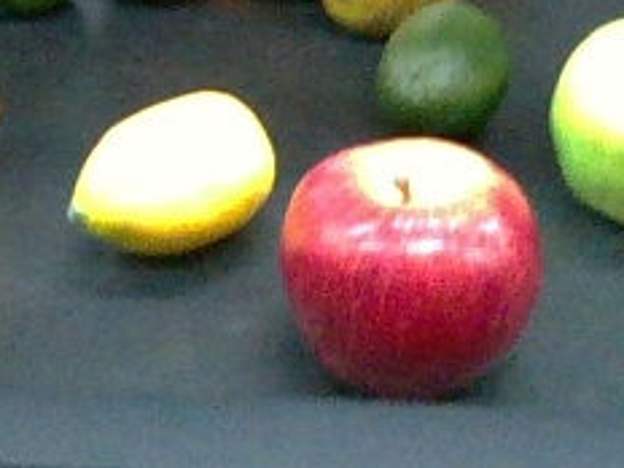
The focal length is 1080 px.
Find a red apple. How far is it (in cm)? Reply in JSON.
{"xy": [407, 240], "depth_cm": 31.9}
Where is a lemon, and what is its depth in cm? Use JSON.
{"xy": [181, 173], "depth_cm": 40.1}
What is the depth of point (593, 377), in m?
0.353
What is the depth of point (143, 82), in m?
0.552
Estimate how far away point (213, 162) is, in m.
0.407
